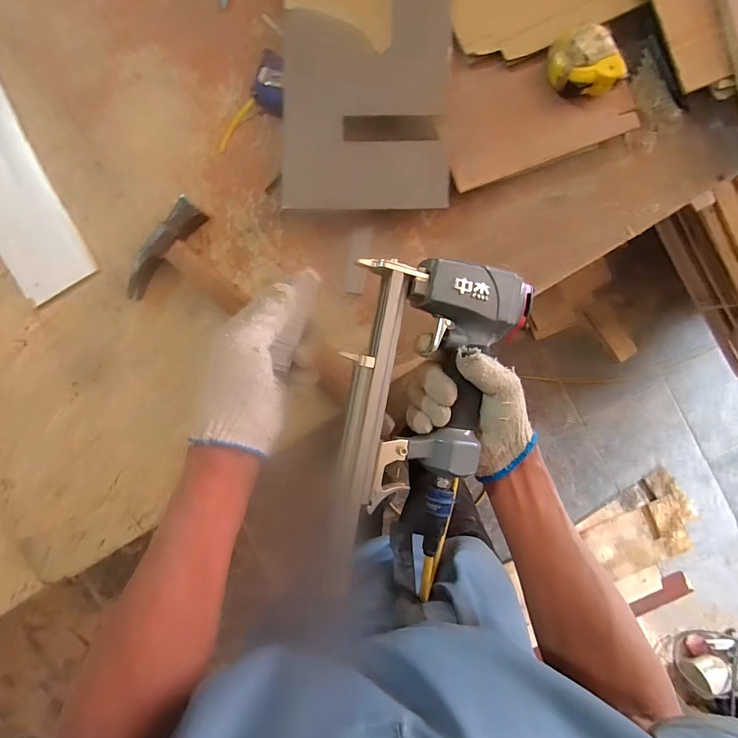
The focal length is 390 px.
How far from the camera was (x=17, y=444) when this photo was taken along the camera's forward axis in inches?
21.49

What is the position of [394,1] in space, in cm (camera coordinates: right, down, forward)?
(2.9, -42.9, 45.4)

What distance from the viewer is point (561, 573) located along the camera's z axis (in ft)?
1.161

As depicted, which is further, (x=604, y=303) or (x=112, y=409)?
(x=604, y=303)

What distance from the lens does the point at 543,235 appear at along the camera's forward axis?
1.645 ft

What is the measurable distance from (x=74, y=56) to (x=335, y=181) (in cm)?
38.6

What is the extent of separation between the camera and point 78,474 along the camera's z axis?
0.528 metres

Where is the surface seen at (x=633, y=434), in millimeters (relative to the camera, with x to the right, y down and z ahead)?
(894, 220, 1315)

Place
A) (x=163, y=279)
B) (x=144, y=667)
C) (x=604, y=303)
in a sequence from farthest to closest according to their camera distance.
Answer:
(x=604, y=303) → (x=163, y=279) → (x=144, y=667)

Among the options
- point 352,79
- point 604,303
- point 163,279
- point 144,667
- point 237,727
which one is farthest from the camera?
point 604,303

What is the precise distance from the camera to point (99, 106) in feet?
1.673

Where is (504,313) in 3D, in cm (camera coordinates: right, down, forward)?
(12.3, -5.0, 35.3)

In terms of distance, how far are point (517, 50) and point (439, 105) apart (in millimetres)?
105

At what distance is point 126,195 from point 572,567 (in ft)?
2.192

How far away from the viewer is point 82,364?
530 millimetres

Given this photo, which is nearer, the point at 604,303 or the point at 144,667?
the point at 144,667

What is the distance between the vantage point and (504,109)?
18.66 inches

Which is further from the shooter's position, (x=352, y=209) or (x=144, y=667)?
(x=352, y=209)

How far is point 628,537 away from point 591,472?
0.258 m

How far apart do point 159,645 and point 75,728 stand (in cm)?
6.3

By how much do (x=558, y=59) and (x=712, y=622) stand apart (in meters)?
1.754

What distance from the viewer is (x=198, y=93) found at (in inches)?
19.88

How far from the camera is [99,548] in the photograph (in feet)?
1.757
